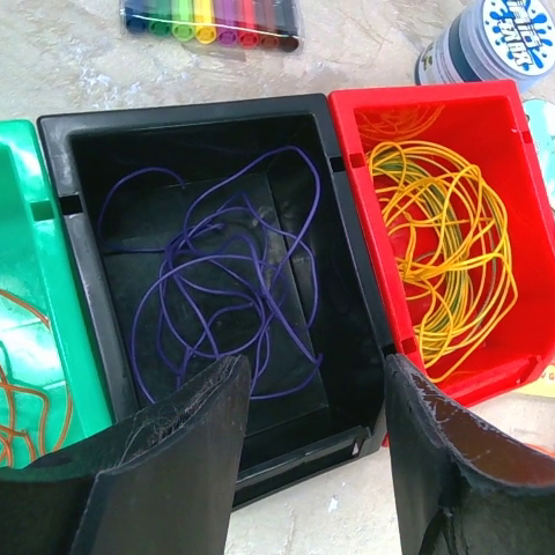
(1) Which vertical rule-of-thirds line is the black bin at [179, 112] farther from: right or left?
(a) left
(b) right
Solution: b
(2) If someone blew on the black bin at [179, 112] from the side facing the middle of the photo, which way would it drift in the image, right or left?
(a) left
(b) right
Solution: a
